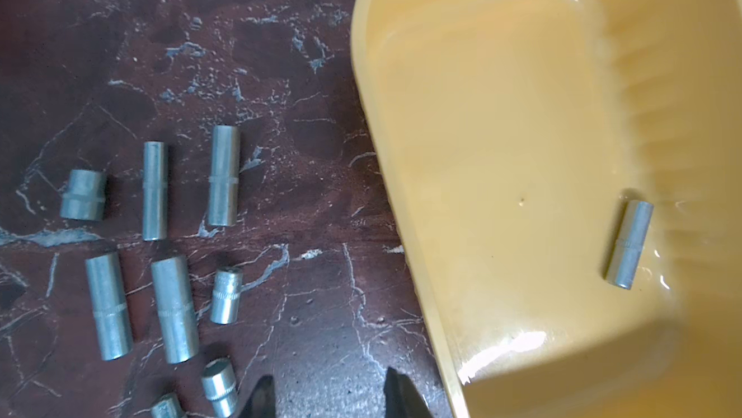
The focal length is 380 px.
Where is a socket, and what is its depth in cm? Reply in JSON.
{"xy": [629, 243], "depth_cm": 20.4}
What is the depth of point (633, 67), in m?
0.202
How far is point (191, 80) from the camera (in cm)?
20.3
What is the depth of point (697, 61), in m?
0.173
